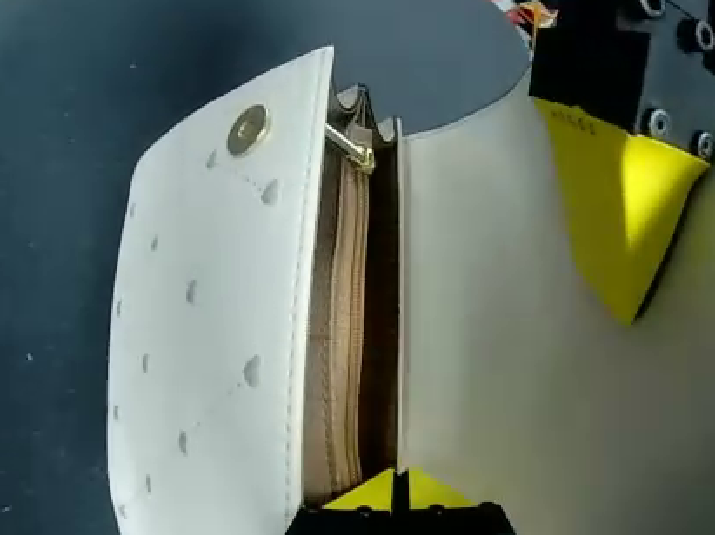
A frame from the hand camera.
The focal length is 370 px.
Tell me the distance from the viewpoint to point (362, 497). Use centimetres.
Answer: roughly 8.2 cm
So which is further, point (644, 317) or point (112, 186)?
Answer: point (112, 186)
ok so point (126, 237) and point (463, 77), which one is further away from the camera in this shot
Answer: point (463, 77)
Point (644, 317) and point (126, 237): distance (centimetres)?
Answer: roughly 20.4 cm
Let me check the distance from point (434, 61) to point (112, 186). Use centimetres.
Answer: roughly 33.1 cm
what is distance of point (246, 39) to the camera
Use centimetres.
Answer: roughly 23.4 cm
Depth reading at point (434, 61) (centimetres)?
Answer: roughly 35.2 cm
